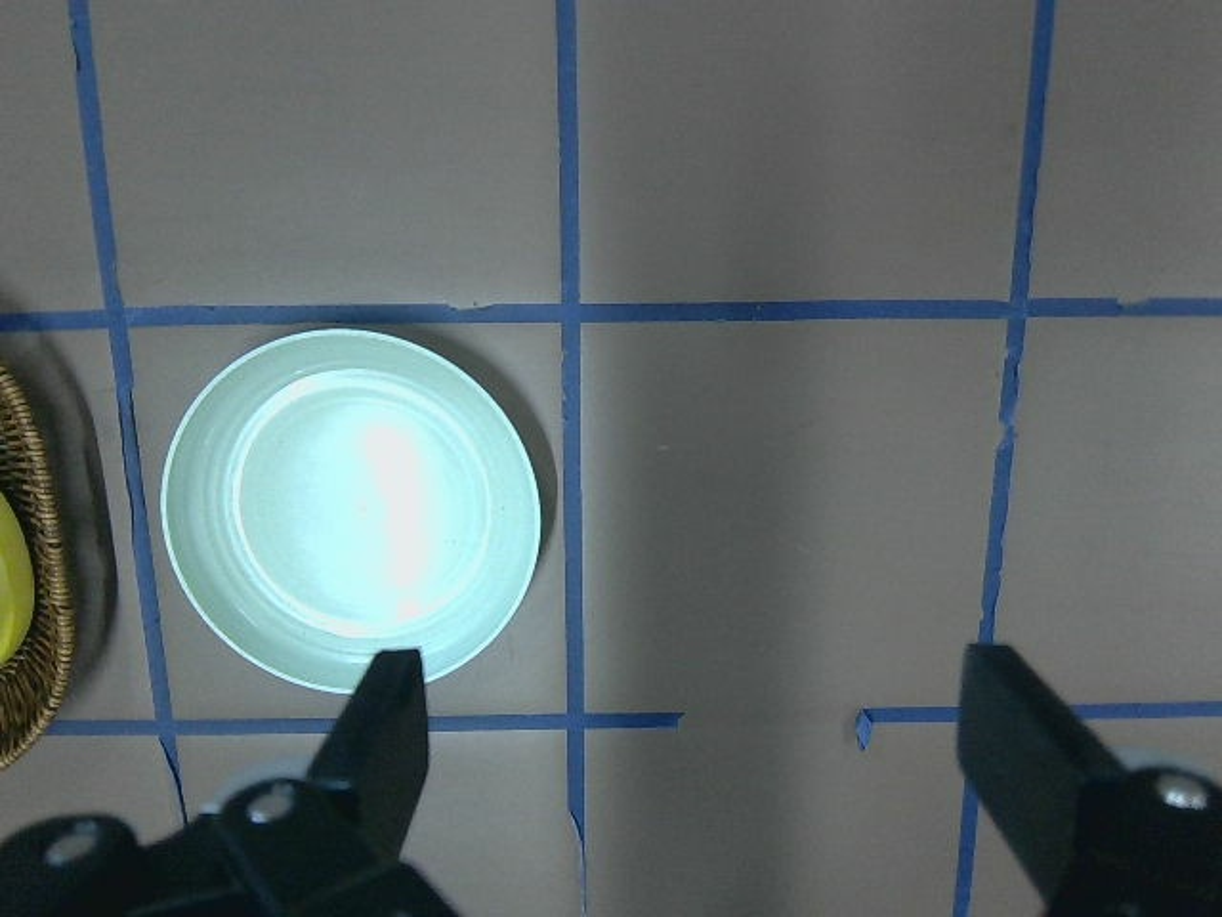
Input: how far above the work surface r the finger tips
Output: 33.3 centimeters
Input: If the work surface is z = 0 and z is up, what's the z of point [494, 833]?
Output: 0.0 centimeters
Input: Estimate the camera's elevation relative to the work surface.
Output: 48.0 centimeters
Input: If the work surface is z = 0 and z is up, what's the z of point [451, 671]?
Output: 2.1 centimeters
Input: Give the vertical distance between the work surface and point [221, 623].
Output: 2.1 centimeters
